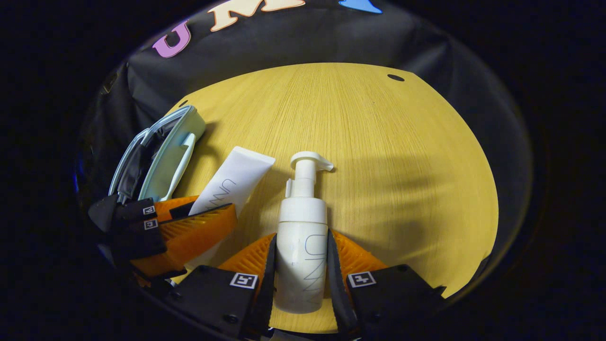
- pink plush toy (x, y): pink plush toy not visible
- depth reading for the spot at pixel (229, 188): 13 centimeters
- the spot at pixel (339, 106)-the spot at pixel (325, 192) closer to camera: the spot at pixel (325, 192)
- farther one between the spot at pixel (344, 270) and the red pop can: no red pop can visible
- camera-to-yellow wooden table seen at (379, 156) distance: 19 centimeters
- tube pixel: (232, 182)
